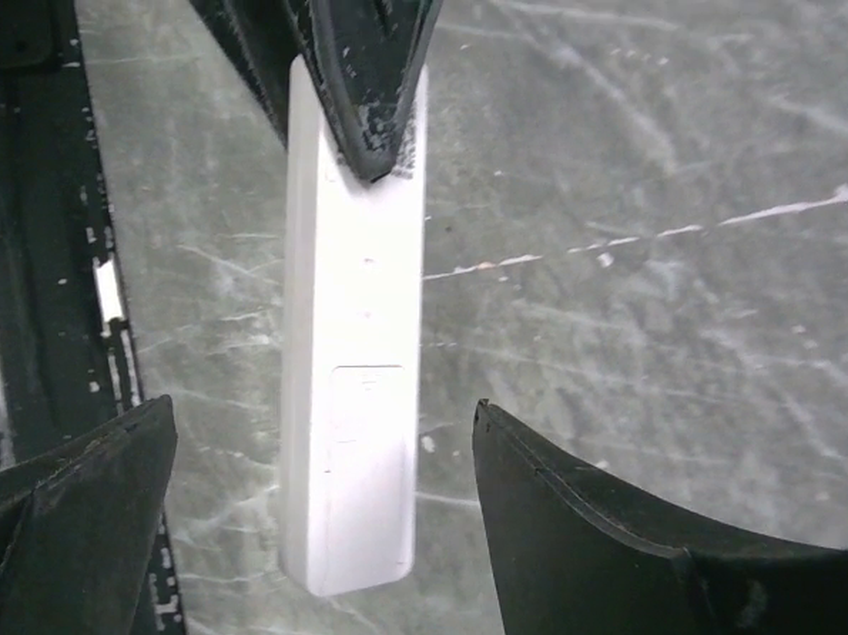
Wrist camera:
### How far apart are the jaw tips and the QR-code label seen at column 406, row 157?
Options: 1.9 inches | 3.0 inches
3.0 inches

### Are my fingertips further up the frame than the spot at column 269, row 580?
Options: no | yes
yes

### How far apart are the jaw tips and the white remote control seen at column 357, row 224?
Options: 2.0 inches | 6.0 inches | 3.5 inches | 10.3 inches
2.0 inches

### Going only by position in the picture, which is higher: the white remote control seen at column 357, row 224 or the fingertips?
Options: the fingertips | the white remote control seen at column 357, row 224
the white remote control seen at column 357, row 224

